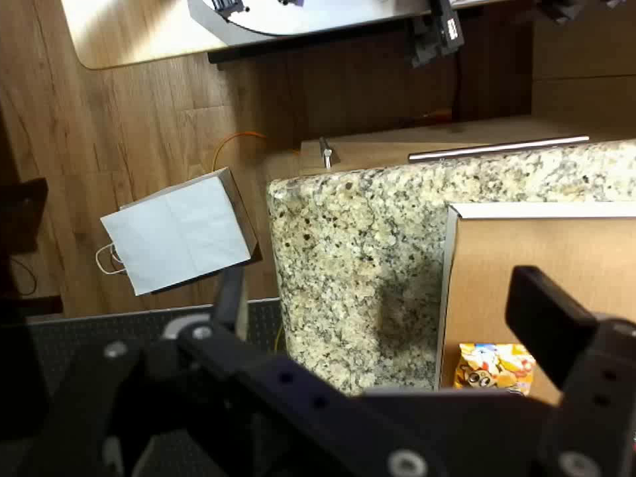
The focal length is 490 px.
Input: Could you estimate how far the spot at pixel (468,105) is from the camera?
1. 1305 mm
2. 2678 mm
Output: 1
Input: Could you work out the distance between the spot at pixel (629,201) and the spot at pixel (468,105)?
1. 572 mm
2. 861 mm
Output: 2
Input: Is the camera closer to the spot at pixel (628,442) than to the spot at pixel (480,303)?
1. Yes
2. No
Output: 1
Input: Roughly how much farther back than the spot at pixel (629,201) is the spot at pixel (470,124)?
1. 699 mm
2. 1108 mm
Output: 1
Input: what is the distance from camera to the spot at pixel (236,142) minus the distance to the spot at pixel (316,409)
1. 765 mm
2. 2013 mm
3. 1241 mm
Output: 3
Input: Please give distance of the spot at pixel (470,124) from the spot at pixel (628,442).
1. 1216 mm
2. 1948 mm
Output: 1
